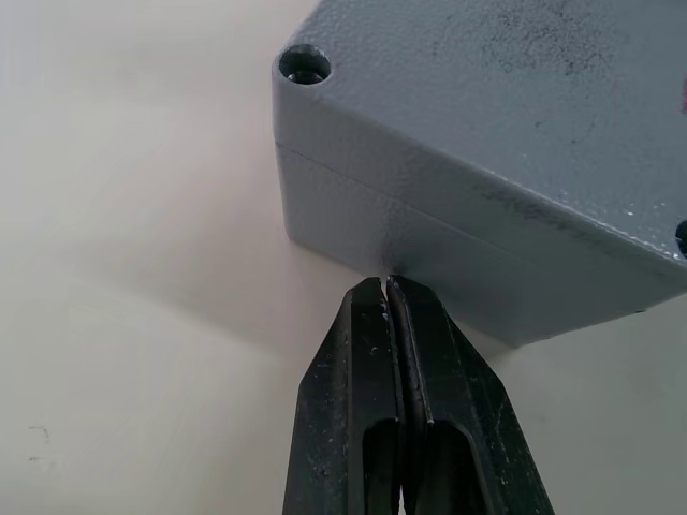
Operator: I want to know how far pixel [496, 81] is from the camera. (in centimeters)
Robot: 6.5 centimeters
Operator: What depth does the camera see pixel [609, 216] at (centimeters)?
Robot: 5.9 centimeters
Operator: depth of pixel [369, 175]
(in centimeters)
Robot: 6.8 centimeters
Operator: Where along the depth axis is pixel [632, 122], counting from the camera (centimeters)?
Robot: 6.7 centimeters
